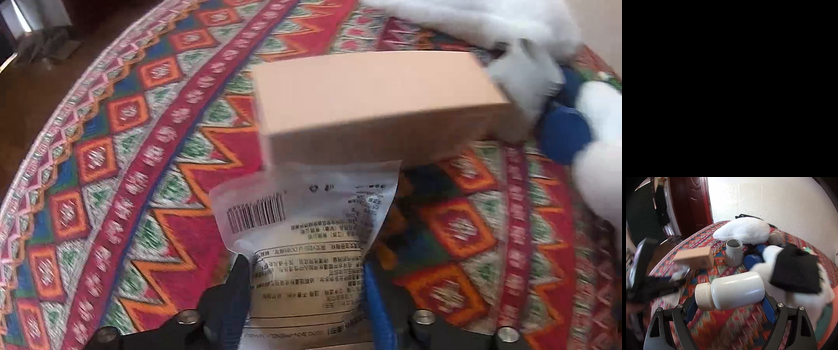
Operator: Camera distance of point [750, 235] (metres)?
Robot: About 0.237 m
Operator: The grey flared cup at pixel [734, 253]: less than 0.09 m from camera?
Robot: Nope
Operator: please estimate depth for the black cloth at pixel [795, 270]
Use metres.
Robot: About 0.096 m
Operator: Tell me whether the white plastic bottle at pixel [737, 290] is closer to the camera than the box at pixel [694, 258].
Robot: Yep
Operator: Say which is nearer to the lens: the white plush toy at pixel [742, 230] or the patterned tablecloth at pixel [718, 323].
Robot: The patterned tablecloth
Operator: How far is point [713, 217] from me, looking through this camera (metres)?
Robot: About 0.747 m
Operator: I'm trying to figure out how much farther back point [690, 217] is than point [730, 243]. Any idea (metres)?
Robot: About 0.995 m
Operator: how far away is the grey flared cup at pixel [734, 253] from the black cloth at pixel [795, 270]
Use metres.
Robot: About 0.158 m
